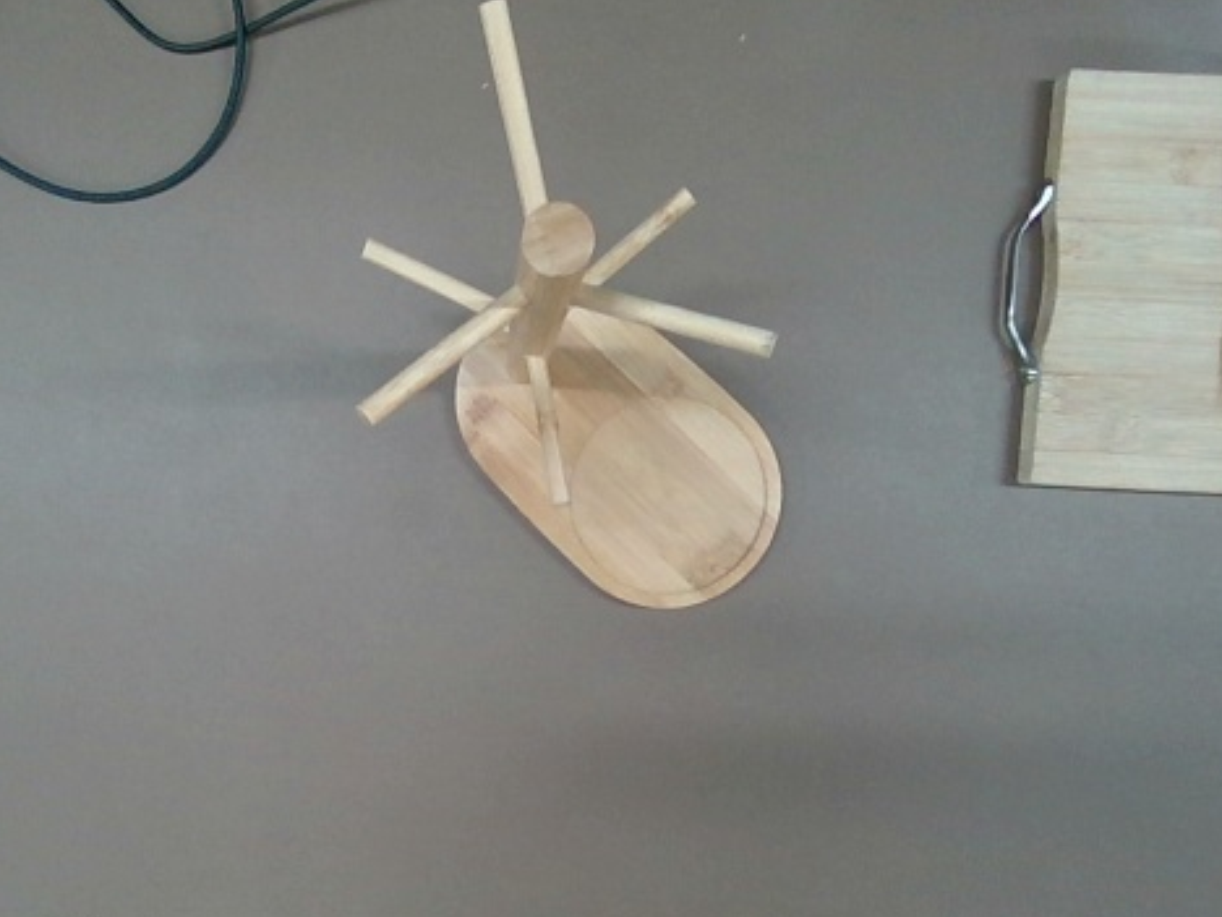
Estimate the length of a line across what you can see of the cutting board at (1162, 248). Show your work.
Physical span ≈ 24.0 cm
Opposite edges: (1154, 488), (1169, 73)
Span in the image = sqrt((1169 - 1154)^2 + (488 - 73)^2) = 415 px
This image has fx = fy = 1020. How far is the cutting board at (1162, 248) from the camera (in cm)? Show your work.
Distance from the camera = focal length * physical span / span in the image = 1020 * 24.0 / 415 = 59.0 cm
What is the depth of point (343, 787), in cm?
64.5
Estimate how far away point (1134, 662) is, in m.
0.632
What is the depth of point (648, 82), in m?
0.605
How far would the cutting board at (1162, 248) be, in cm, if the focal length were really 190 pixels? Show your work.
Distance from the camera = focal length * physical span / span in the image = 190 * 24.0 / 415 = 11.0 cm
